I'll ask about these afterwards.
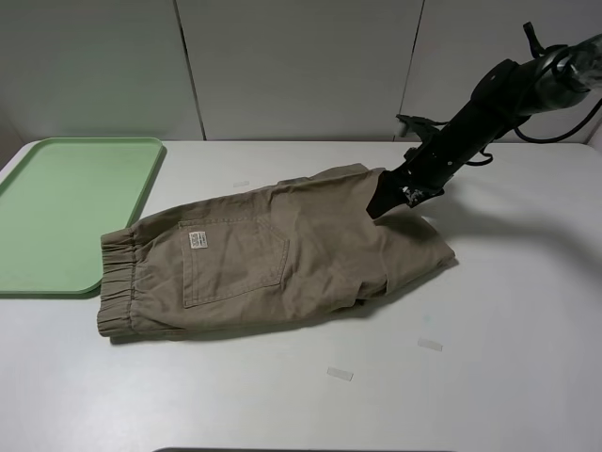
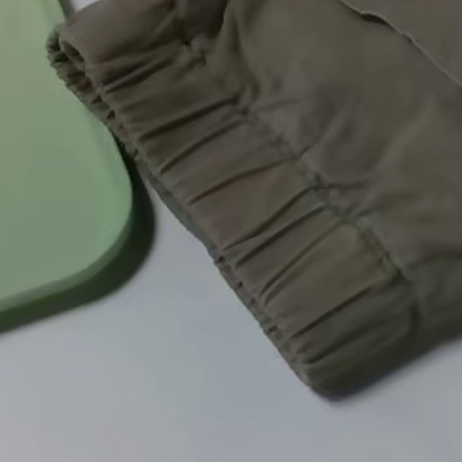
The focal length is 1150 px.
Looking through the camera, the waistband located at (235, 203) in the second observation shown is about 15 in away.
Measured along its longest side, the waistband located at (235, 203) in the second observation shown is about 6 in.
